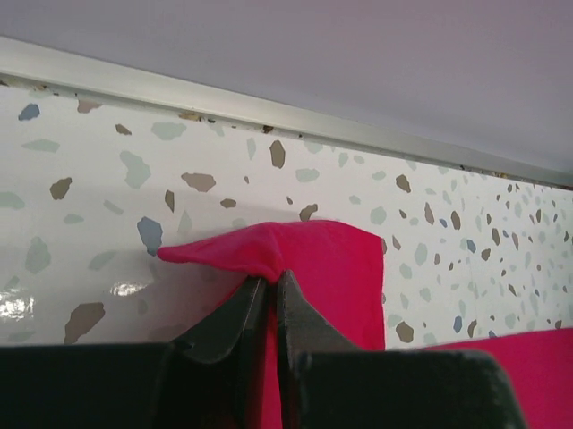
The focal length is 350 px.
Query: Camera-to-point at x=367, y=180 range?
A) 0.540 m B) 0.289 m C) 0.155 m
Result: B
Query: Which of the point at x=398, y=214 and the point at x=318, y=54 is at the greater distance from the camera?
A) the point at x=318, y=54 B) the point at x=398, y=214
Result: B
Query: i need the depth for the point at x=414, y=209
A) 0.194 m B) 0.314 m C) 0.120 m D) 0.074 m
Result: B
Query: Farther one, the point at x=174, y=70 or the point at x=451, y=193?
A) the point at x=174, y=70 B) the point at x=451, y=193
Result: B
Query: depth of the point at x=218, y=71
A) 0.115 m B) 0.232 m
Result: B
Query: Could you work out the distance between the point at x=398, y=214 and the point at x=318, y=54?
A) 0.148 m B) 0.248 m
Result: A
